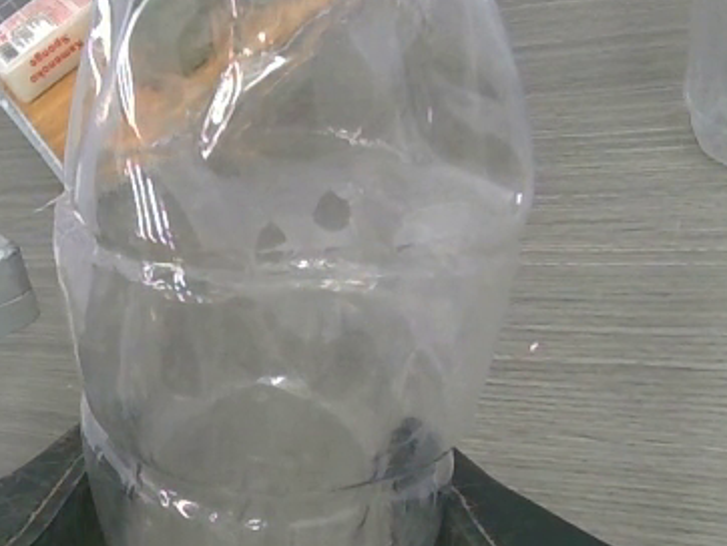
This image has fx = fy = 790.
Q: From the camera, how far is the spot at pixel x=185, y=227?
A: About 7.8 cm.
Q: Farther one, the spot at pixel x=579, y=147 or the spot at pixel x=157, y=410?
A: The spot at pixel x=579, y=147.
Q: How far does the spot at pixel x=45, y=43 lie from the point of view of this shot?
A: About 51.1 cm.
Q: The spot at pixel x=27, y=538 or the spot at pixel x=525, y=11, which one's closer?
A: The spot at pixel x=27, y=538.
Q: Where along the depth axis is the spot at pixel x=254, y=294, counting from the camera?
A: About 7.8 cm.
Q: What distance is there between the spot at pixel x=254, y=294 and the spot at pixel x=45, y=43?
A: About 50.1 cm.
